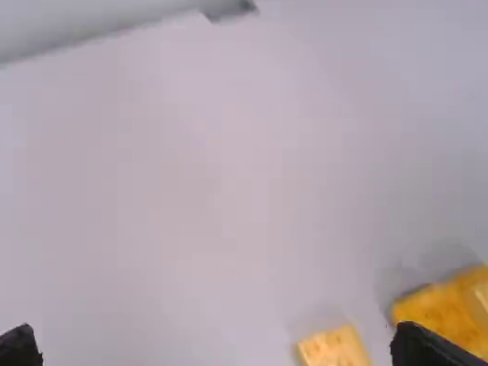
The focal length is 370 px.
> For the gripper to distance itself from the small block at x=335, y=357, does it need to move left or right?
left
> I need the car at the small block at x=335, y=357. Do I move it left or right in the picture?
left
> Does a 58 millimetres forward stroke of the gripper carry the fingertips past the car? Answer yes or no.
no
